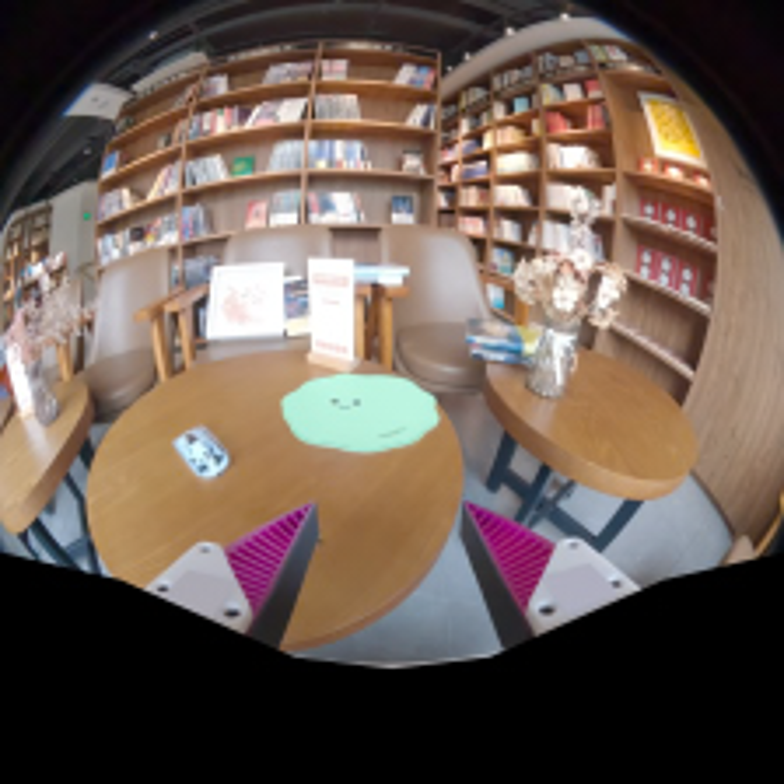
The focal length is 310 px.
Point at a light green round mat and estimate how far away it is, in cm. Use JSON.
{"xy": [362, 414], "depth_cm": 47.4}
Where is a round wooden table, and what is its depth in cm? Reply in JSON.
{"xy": [211, 526], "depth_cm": 26.8}
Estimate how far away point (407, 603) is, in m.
0.672
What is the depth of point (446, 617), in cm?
63.2
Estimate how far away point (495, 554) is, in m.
0.099
